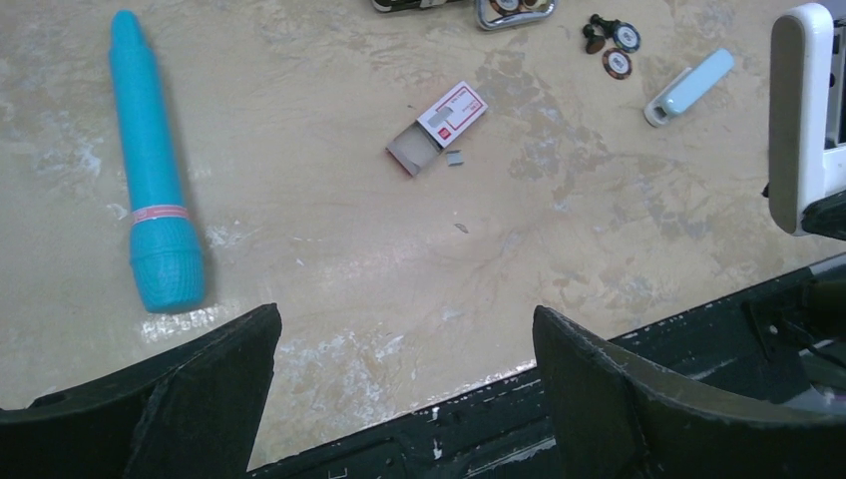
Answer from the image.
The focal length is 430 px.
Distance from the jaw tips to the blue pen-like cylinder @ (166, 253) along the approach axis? 104 mm.
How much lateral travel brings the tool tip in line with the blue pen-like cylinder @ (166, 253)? 168 mm to the left.
